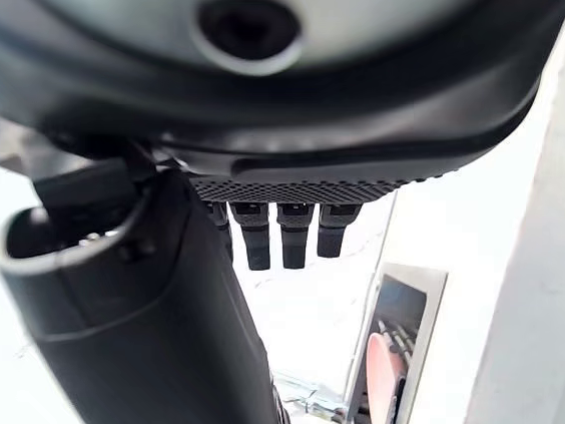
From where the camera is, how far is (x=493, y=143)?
0.203ft

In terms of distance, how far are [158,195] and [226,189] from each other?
0.031 m

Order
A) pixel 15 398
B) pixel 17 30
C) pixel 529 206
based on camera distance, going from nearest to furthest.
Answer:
1. pixel 17 30
2. pixel 529 206
3. pixel 15 398

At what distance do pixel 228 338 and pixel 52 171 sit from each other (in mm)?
45

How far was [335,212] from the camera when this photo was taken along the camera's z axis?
0.142 m

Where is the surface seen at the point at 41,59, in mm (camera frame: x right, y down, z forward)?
(-34, -22, 44)

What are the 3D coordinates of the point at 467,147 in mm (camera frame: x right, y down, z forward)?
(37, -13, 61)

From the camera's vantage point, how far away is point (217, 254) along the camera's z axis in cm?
6.7

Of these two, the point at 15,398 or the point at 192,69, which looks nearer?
the point at 192,69

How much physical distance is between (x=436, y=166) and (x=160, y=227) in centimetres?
5.8

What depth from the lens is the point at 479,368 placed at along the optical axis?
196 mm

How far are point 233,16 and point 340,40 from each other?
16 millimetres

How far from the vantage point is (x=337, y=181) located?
7.4 cm

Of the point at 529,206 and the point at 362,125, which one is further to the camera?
the point at 529,206

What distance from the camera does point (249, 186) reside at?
0.084 metres

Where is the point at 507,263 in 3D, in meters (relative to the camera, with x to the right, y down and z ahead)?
(0.147, 0.034, 0.195)

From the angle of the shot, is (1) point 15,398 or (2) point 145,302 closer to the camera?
(2) point 145,302

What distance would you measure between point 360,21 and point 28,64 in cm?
4.8

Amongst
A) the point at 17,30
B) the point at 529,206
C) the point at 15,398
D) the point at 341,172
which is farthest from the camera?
the point at 15,398

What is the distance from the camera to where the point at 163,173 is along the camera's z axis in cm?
6.0

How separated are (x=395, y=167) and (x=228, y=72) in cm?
3.9

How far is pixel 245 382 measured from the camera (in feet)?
0.226

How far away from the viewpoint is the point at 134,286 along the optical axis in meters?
0.050
